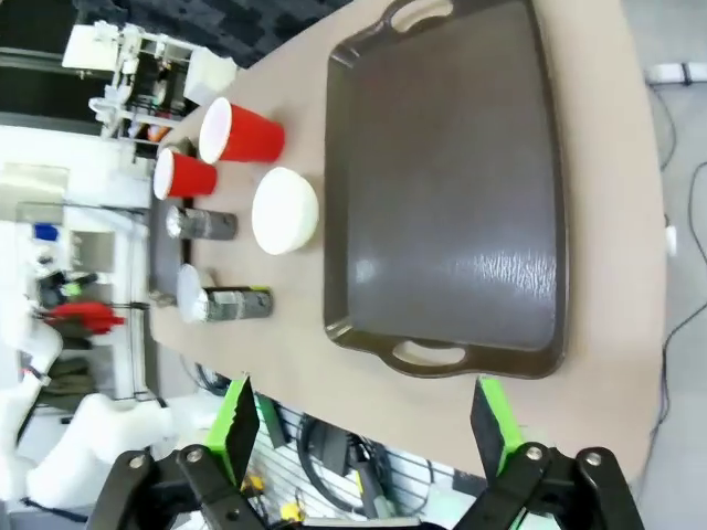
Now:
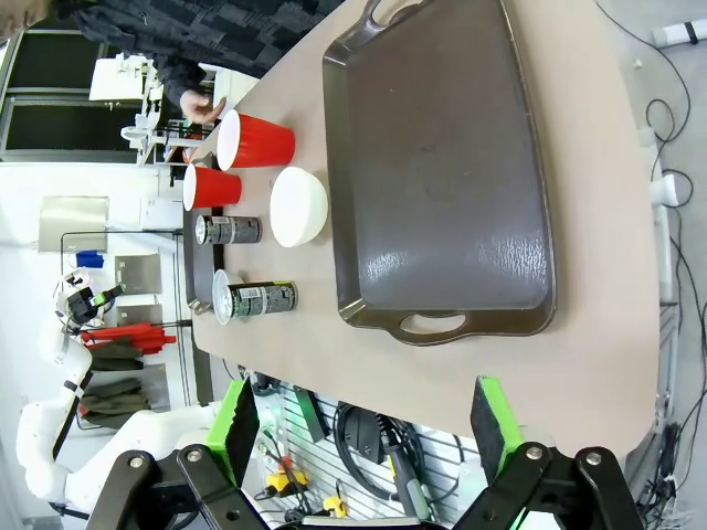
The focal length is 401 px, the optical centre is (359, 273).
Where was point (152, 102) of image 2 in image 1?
[125, 75]
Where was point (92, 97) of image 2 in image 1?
[64, 64]
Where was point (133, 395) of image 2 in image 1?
[80, 376]
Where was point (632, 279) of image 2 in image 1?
[642, 334]
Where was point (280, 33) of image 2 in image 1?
[283, 20]
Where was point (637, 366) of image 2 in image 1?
[637, 415]
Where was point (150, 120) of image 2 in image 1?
[121, 94]
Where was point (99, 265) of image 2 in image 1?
[54, 238]
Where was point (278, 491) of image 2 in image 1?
hidden
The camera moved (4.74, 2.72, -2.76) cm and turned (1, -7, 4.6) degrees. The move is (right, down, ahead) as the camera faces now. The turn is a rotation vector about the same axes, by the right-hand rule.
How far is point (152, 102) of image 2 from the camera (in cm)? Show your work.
In image 1: (125, 75)
Lens distortion: too large to triangulate
Estimated depth ≈ 237.0 cm
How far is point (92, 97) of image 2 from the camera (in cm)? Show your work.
In image 1: (64, 64)
Lens distortion: too large to triangulate
Estimated depth ≈ 212.6 cm
